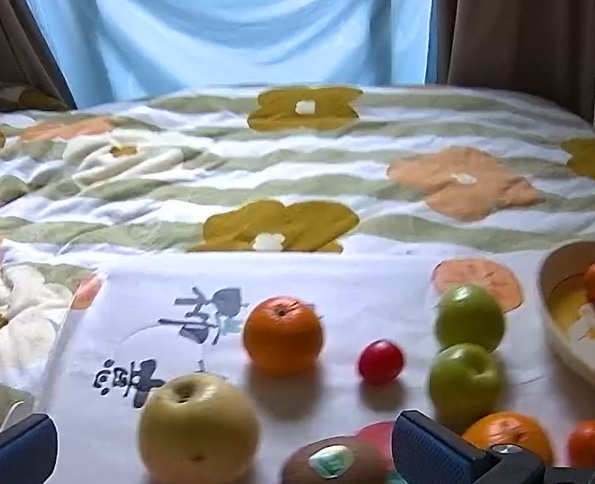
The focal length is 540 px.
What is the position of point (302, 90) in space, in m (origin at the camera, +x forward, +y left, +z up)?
(1.352, -0.018, 0.387)

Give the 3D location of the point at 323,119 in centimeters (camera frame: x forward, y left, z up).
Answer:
(124.7, -6.4, 28.6)

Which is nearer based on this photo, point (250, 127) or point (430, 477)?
point (430, 477)

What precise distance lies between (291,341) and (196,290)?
133 mm

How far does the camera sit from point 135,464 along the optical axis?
0.314 meters

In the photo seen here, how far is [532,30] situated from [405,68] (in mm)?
446

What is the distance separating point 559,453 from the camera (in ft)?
1.025

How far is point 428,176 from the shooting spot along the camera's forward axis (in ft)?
3.312

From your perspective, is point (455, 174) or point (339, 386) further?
point (455, 174)

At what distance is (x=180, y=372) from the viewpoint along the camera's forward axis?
0.383 m

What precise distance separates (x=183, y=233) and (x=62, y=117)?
0.688 m

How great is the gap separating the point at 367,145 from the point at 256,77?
698mm

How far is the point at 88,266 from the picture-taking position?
82.9 cm

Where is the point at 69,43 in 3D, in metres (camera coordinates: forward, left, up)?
(1.591, 0.728, 0.677)

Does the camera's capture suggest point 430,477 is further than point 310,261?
No

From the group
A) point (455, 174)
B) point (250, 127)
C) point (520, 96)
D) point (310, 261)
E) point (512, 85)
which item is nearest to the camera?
point (310, 261)

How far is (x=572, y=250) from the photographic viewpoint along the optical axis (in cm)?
45.3

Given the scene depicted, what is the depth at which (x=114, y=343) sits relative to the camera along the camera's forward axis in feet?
1.335

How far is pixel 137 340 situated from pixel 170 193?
632mm

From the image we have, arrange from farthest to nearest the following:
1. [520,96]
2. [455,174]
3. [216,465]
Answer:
[520,96], [455,174], [216,465]

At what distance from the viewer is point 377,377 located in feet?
1.187

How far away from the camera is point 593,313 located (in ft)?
1.364

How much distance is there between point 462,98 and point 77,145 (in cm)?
93.4
